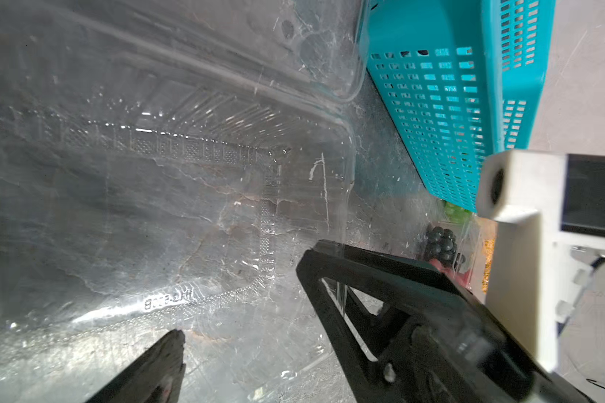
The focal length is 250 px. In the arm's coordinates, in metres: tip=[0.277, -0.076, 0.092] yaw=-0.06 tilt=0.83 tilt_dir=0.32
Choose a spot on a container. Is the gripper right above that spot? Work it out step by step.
Container: at (153, 148)
Going straight down, the gripper lands at: (208, 279)
Gap right in the picture ≈ -0.023 m
Gap up in the picture ≈ 0.072 m
Picture right, in the arm's axes = (cos(yaw), sin(yaw)) = (cos(-0.06), sin(-0.06)) = (0.998, -0.060)
Picture up, in the arm's axes = (-sin(yaw), cos(yaw)) = (0.060, 0.998)
Move = gap right * picture right + gap up * picture up = -0.023 * (0.998, -0.060) + 0.072 * (0.060, 0.998) = (-0.019, 0.073) m
New position = tip + move = (0.277, -0.076) + (-0.019, 0.073) = (0.258, -0.003) m
Length of the move = sqrt((-0.019)^2 + 0.073^2) = 0.075 m
Lined up (within 0.02 m)? 0.075 >= 0.02, so no
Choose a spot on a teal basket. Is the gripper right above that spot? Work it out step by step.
Teal basket: at (458, 61)
Going straight down, the gripper lands at: (208, 279)
Gap right in the picture ≈ 0.141 m
Gap up in the picture ≈ 0.126 m
Picture right, in the arm's axes = (cos(yaw), sin(yaw)) = (cos(-0.06), sin(-0.06)) = (0.998, -0.060)
Picture up, in the arm's axes = (-sin(yaw), cos(yaw)) = (0.060, 0.998)
Move = gap right * picture right + gap up * picture up = 0.141 * (0.998, -0.060) + 0.126 * (0.060, 0.998) = (0.148, 0.117) m
New position = tip + move = (0.277, -0.076) + (0.148, 0.117) = (0.425, 0.041) m
Length of the move = sqrt(0.148^2 + 0.117^2) = 0.189 m
Lined up (within 0.02 m)? 0.189 >= 0.02, so no
